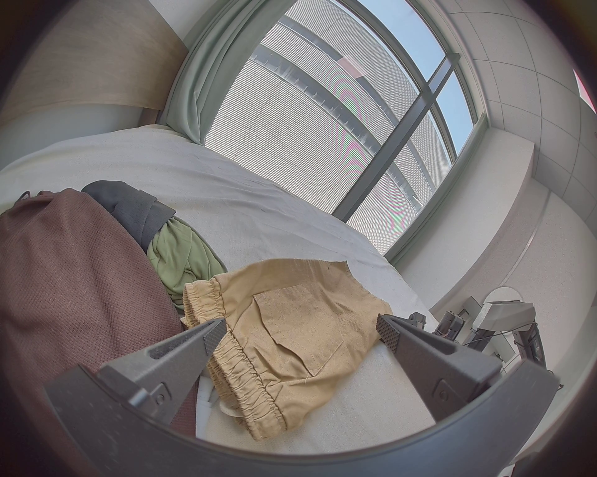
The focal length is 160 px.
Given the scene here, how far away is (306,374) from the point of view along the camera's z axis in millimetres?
137

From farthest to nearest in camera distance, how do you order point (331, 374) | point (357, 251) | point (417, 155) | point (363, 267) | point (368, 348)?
1. point (417, 155)
2. point (357, 251)
3. point (363, 267)
4. point (368, 348)
5. point (331, 374)

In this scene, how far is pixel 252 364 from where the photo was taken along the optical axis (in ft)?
0.384

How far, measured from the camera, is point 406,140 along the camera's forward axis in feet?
3.793

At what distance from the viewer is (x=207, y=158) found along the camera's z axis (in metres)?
0.644

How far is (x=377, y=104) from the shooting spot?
1.039 metres

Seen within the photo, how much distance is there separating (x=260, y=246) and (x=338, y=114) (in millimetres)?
1243

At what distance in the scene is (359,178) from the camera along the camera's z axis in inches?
55.88

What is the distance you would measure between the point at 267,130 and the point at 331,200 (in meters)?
0.835

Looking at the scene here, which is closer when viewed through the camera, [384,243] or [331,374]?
[331,374]

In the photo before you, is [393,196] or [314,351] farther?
[393,196]

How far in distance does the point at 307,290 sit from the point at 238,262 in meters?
0.136

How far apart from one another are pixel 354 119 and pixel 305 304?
1424mm

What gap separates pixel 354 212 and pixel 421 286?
126.6 centimetres

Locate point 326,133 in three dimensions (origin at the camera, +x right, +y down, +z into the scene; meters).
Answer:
(0.211, -0.805, 1.090)

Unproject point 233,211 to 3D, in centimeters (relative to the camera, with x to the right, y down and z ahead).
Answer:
(-16.9, -7.2, 40.2)

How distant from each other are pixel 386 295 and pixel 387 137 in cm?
144.8

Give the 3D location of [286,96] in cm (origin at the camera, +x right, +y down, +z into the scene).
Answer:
(-7.8, -94.0, 84.8)

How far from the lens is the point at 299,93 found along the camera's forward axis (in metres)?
0.857

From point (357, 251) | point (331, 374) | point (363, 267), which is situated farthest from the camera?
point (357, 251)

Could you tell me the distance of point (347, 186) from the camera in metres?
1.445

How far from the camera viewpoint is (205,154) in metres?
0.679

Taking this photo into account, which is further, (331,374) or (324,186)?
(324,186)
